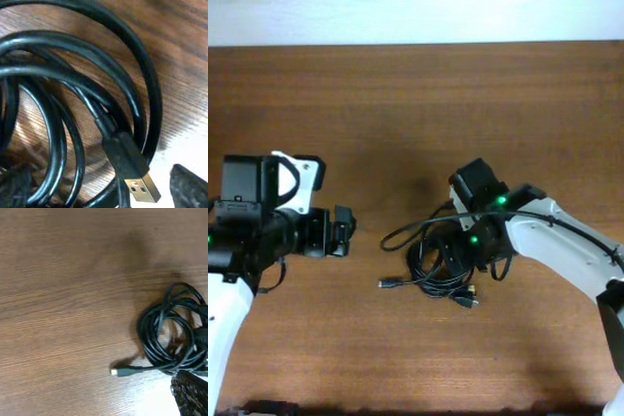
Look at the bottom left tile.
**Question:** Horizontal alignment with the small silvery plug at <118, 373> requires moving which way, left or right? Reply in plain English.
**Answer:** Pretty sure it's right.

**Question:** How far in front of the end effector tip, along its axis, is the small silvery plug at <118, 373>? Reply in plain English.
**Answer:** About 143 millimetres, forward only.

